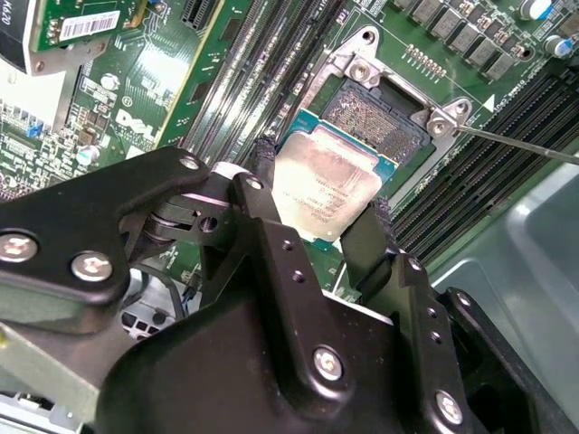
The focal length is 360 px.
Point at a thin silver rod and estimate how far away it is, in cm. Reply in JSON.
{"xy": [517, 143], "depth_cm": 13.5}
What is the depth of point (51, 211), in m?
0.067
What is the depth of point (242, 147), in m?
0.186
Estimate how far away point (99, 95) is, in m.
0.179
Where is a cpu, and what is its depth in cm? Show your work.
Pixel: (329, 176)
Edge pixels: (275, 156), (363, 208)
Span in the image = √((363 - 275)² + (208 - 156)²) = 102 px
Actual span ≈ 4.2 cm
Distance from the camera = focal length · actual span / span in the image = 360 · 4.2 / 102 = 14.8 cm
